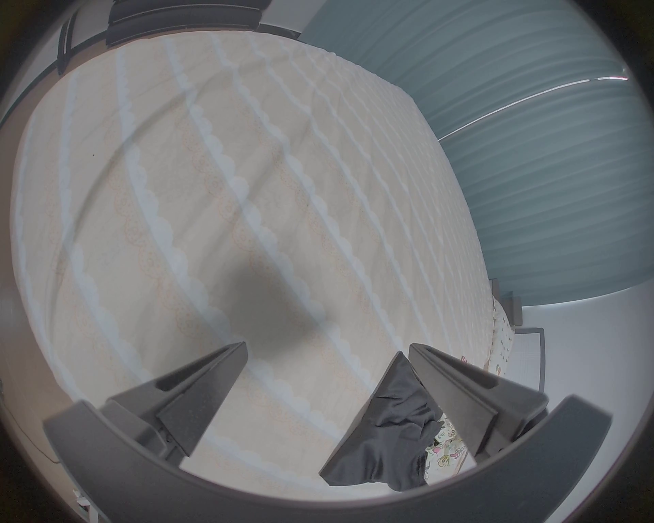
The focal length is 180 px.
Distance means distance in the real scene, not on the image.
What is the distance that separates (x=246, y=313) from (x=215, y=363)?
76 millimetres

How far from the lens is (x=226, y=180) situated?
141 millimetres

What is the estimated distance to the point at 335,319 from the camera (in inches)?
7.40

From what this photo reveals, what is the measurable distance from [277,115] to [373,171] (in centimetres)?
17.5

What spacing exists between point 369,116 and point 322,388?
20.10 inches

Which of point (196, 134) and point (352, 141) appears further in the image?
point (352, 141)

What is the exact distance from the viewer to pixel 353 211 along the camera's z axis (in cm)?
23.1

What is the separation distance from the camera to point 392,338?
0.24 m

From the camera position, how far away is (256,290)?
0.15 metres

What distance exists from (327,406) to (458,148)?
1564 millimetres

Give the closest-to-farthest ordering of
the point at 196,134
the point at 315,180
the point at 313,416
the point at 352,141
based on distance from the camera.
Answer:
the point at 196,134 → the point at 313,416 → the point at 315,180 → the point at 352,141

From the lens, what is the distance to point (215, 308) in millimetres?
124

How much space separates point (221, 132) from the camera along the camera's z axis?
0.464 feet

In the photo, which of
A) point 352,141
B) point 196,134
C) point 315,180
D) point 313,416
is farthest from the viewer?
point 352,141

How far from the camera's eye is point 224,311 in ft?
0.42

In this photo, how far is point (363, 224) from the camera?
23.8 cm

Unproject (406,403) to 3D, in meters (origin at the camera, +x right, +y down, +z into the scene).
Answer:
(0.127, 0.224, 0.216)

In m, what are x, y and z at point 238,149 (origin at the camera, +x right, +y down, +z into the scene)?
(-0.089, -0.115, 0.151)

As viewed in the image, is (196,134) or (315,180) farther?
(315,180)

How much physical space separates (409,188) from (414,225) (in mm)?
93

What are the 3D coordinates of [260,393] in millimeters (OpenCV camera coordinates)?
(-58, 117, 129)

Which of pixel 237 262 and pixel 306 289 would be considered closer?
pixel 237 262

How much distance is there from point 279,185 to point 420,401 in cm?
39.1
